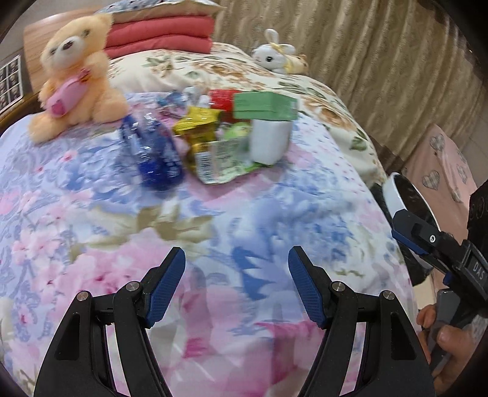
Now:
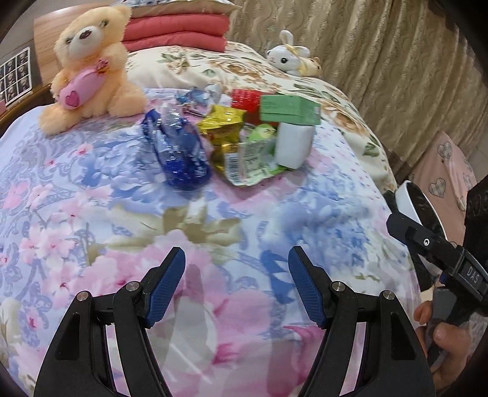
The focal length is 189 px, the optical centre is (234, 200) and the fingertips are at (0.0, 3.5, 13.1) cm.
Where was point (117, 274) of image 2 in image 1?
[95, 270]
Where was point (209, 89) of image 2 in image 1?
[187, 91]
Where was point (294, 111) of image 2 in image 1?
[266, 107]
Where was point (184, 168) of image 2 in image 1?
[158, 169]
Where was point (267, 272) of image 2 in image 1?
[239, 268]
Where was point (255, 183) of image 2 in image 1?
[228, 180]
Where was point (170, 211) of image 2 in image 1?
[144, 211]
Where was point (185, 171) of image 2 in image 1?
[159, 171]
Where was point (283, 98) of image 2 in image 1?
[255, 95]
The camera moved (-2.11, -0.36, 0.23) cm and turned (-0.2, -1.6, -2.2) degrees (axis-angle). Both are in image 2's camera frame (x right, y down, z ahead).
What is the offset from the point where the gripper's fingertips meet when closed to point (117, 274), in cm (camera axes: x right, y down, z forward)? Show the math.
Match in image 1: (95, 270)
Lens distortion: too large to triangulate
Estimated depth ≈ 11.1 cm
Right of the camera ≈ -8.6 cm
Down from the camera ≈ 5.3 cm
Offset = (right, down, depth) - fingertips = (-8.6, 5.3, 11.1) - (0.0, 3.5, 13.1) = (-8.6, 1.8, -2.0) cm
Between the fingers? no
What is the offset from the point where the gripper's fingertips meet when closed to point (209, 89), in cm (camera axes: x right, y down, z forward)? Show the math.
Match in image 1: (187, 91)
Lens distortion: too large to triangulate
Estimated depth ≈ 25.2 cm
Right of the camera ≈ -3.9 cm
Down from the camera ≈ -17.0 cm
Offset = (right, down, depth) - fingertips = (-3.9, -17.0, 25.2) - (0.0, 3.5, 13.1) = (-3.9, -20.5, 12.1) cm
Between the fingers? no
